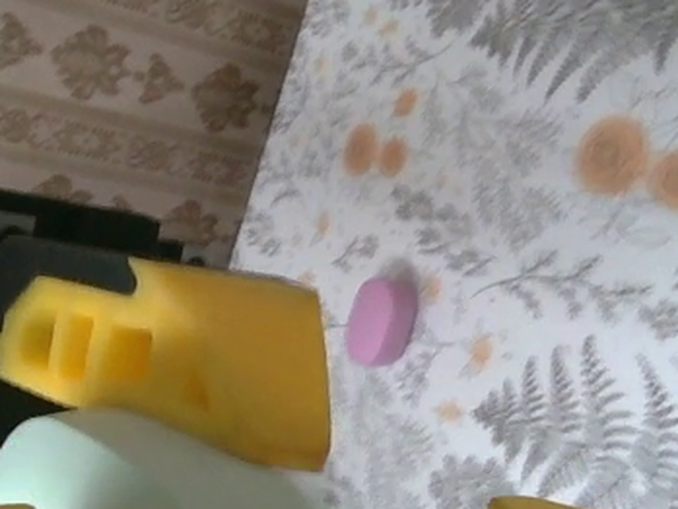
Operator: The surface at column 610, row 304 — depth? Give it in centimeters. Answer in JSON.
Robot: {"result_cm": 38.9}
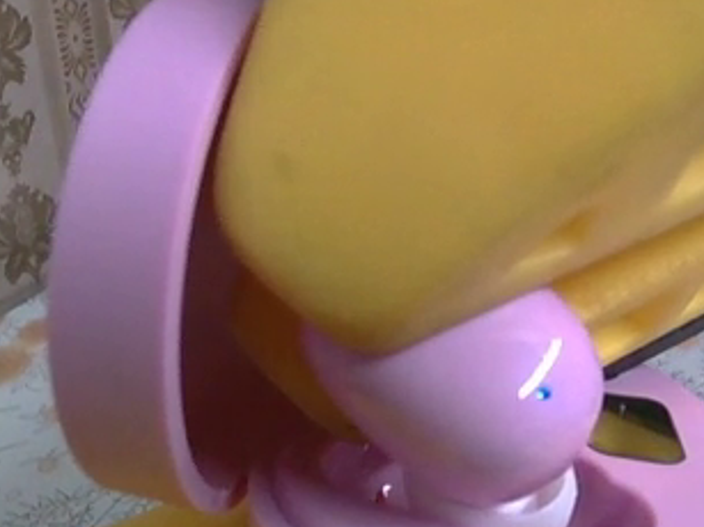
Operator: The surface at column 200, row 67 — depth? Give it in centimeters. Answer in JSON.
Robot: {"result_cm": 5.5}
